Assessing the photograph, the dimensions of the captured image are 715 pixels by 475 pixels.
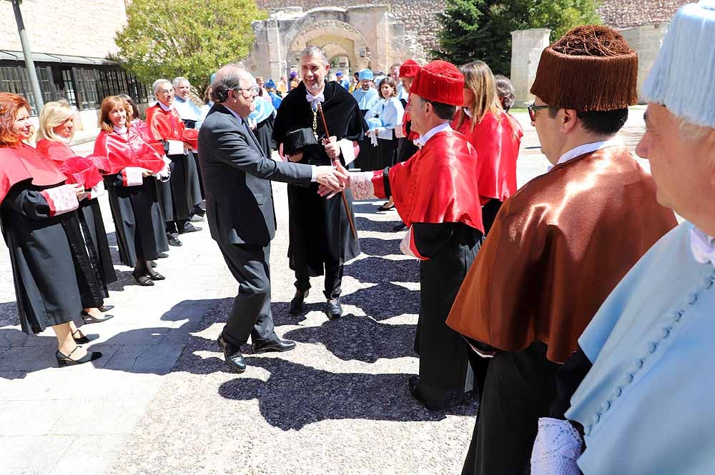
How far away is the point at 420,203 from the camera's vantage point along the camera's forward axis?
2.69m

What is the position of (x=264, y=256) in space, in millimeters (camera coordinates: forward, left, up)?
(3637, 662, -138)

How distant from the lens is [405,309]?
4582 millimetres

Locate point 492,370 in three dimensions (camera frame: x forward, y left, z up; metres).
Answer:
(1.74, -0.46, -0.45)

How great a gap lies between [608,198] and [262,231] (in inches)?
94.1

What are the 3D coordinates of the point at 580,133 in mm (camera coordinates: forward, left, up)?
(1621, -710, 333)

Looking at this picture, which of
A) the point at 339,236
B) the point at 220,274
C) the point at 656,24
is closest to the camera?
the point at 339,236

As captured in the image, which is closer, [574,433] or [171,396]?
[574,433]

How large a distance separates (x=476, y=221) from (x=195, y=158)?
586cm

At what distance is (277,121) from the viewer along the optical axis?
14.2 ft

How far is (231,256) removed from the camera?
3.48 metres

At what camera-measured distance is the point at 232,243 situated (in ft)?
11.1

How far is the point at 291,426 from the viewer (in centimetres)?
302

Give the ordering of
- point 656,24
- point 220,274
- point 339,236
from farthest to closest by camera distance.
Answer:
point 656,24 → point 220,274 → point 339,236

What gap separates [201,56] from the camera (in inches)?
932

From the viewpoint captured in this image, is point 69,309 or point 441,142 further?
point 69,309

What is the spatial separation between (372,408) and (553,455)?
214cm

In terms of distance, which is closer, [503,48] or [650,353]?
[650,353]

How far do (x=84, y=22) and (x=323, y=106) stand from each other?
89.1 ft

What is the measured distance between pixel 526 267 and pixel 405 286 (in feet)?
11.9

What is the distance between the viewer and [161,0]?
23625 mm

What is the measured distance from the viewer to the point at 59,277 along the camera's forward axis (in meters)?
3.71

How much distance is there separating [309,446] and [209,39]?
24.6 meters
